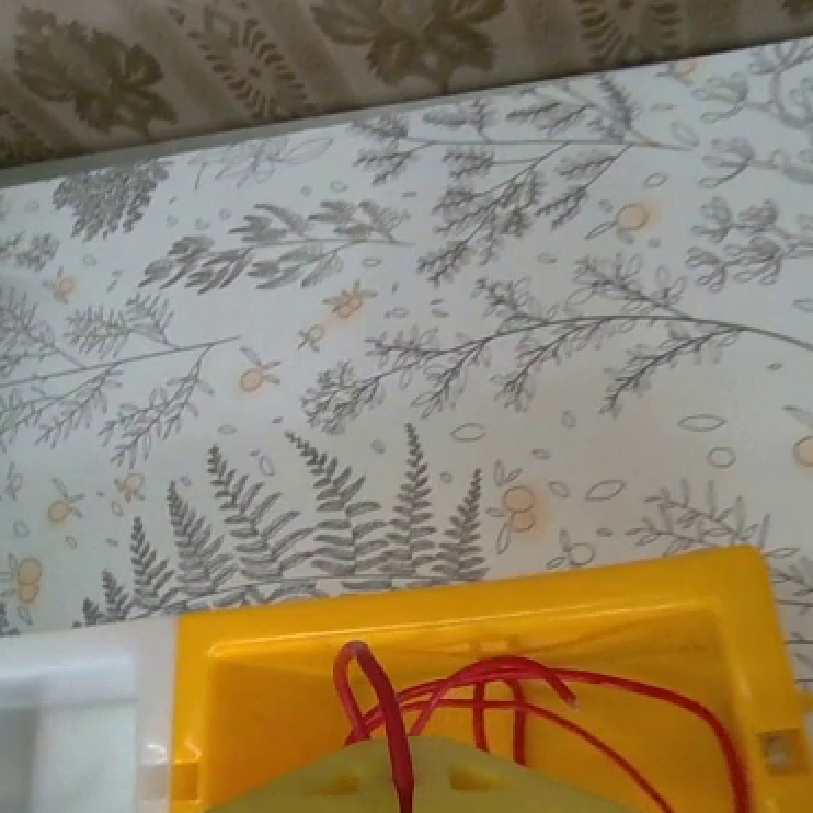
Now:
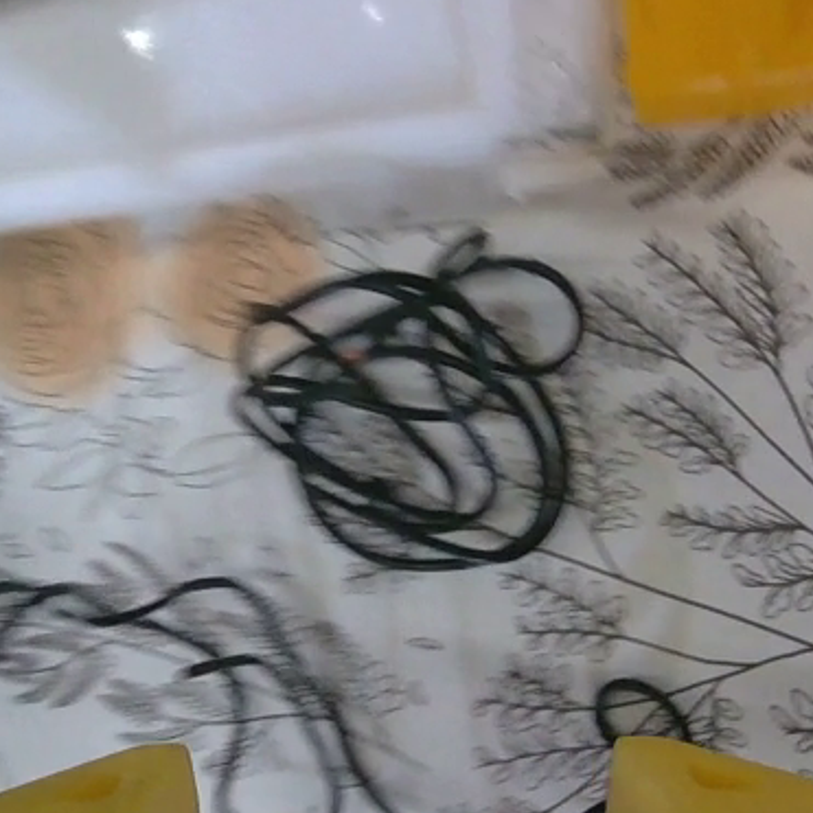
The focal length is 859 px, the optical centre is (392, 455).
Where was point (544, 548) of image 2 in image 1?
out of view
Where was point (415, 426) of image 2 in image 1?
out of view
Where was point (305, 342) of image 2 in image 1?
out of view
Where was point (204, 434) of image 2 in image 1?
out of view
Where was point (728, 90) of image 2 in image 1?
out of view
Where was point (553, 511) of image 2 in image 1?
out of view
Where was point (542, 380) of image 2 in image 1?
out of view
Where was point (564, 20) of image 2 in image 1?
out of view
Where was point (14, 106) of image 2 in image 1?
out of view
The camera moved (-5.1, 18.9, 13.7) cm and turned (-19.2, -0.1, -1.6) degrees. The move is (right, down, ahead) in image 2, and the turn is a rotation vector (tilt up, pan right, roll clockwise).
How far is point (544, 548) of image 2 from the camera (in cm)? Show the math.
Match in image 1: out of view, so can't triangulate
Depth: about 12.8 cm
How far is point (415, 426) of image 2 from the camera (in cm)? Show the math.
Match in image 1: out of view, so can't triangulate
Depth: about 13.6 cm
